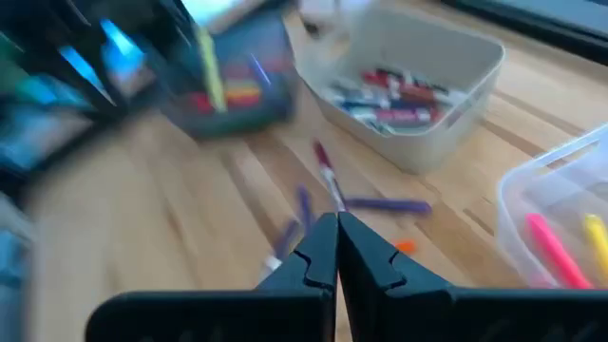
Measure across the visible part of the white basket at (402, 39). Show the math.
Physical span ≈ 20.6 cm
Edges: (336, 28), (476, 123)
Span in pixels = √((476 - 336)² + (123 - 28)²) = 169 px
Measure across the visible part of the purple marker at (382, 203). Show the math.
Physical span ≈ 8.8 cm
Edges: (345, 200), (431, 208)
Span in pixels = √((431 - 345)² + (208 - 200)²) = 86 px
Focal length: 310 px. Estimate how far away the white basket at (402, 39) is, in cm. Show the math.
Depth = focal length × physical span / span in pixels = 310 × 20.6 / 169 = 37.8 cm
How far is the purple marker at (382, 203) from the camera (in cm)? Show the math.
Depth = focal length × physical span / span in pixels = 310 × 8.8 / 86 = 31.7 cm
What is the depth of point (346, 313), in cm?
28.4
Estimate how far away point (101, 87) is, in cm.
27.9
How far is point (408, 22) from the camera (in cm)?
36.1
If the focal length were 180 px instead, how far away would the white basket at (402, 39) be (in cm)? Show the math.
Depth = focal length × physical span / span in pixels = 180 × 20.6 / 169 = 21.9 cm
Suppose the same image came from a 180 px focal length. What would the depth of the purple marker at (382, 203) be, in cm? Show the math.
Depth = focal length × physical span / span in pixels = 180 × 8.8 / 86 = 18.4 cm
